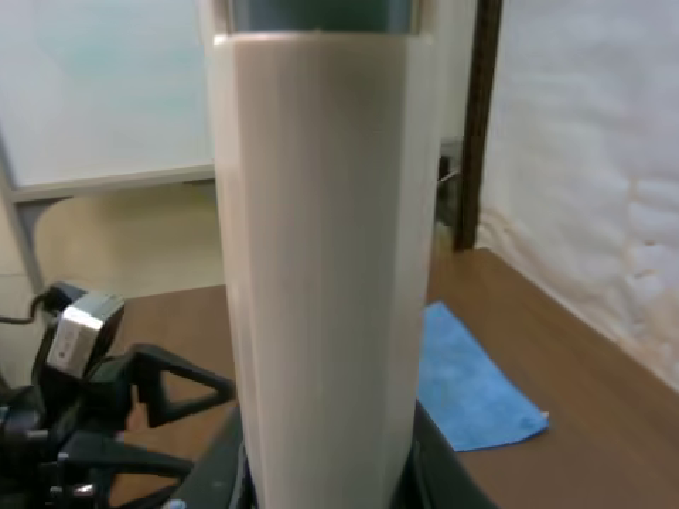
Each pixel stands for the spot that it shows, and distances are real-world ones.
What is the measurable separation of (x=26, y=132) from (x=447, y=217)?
44.81 inches

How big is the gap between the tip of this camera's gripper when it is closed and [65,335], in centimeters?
23.9

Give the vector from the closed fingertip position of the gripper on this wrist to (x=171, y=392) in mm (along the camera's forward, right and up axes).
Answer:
(308, -147, -92)

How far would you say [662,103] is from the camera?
21.91 inches

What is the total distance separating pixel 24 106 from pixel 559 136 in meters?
1.26

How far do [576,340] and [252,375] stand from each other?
0.72 m

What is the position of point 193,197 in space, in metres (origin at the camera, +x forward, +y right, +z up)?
(1.461, -0.466, 0.182)

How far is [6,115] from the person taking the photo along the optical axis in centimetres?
116.7

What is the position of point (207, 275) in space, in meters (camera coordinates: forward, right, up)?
(1.574, -0.453, -0.070)

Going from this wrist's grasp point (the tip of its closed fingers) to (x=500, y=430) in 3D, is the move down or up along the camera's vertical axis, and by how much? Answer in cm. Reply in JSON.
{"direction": "down", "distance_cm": 16.8}

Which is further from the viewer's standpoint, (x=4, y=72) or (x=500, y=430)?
(x=4, y=72)

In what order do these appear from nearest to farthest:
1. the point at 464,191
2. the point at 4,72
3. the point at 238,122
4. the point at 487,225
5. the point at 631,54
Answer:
the point at 238,122 < the point at 631,54 < the point at 487,225 < the point at 464,191 < the point at 4,72

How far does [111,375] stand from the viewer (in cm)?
32.3

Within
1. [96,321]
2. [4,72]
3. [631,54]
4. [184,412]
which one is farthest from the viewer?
[4,72]

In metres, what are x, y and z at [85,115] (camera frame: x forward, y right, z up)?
(1.233, -0.690, 0.378)

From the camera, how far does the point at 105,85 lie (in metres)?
1.22

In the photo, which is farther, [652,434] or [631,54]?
[631,54]

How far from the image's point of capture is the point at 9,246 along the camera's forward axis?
4.312 ft

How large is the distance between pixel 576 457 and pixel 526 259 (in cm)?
42.7

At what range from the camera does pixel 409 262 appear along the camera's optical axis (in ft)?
0.20

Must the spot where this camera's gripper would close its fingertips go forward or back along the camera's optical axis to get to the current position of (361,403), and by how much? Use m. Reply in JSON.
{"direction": "back", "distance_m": 0.037}

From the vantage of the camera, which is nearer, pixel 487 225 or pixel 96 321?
pixel 96 321

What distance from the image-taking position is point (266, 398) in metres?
0.06

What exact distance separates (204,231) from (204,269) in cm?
13.7

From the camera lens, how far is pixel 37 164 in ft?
4.07

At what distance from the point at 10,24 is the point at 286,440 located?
4.670 feet

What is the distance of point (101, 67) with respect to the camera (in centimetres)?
119.9
